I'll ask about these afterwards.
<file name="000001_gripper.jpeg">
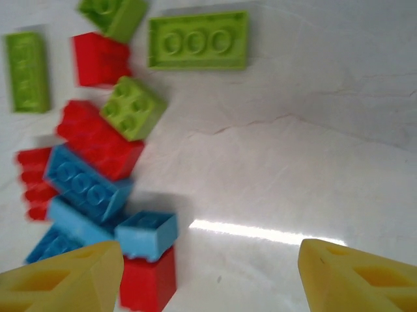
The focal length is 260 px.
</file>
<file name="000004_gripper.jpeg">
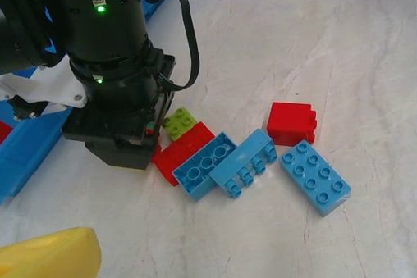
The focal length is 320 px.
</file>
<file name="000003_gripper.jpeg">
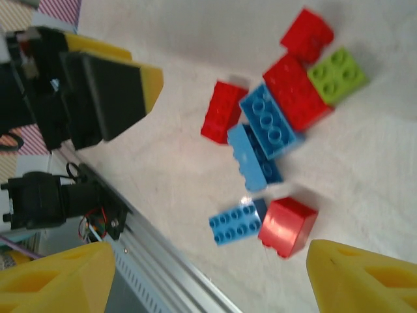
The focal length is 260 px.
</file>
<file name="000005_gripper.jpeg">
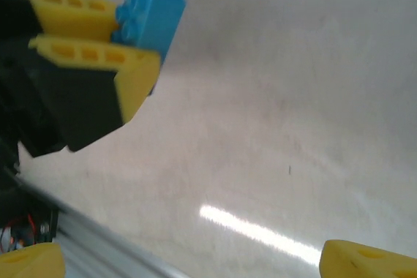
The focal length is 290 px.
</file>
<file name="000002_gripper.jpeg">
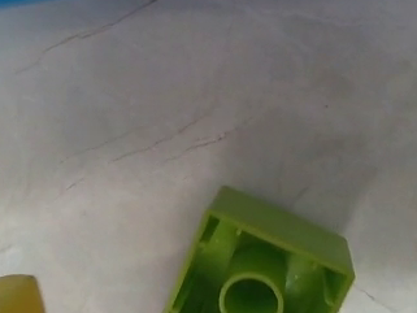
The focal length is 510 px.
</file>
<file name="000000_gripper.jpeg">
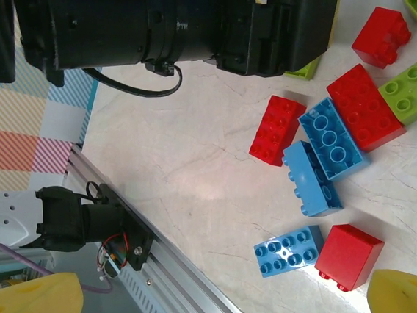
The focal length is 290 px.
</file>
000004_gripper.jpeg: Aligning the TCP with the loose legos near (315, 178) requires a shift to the right.
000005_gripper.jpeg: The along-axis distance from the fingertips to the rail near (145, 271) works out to 0.152 m.
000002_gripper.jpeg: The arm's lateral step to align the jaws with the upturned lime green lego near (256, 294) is 0.005 m to the right.
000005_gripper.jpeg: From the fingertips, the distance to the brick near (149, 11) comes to 0.114 m.
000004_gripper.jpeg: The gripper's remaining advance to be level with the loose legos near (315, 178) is 0.162 m.
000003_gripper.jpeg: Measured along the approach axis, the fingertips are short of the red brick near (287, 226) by 0.095 m.
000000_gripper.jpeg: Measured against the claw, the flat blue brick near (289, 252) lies right.
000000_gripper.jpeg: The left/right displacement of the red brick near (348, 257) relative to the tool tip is 0.094 m to the right.
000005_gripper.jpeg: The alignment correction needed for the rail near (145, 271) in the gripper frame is 0.046 m to the left and 0.185 m down.
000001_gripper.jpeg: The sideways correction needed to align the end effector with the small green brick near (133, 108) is 0.049 m to the left.
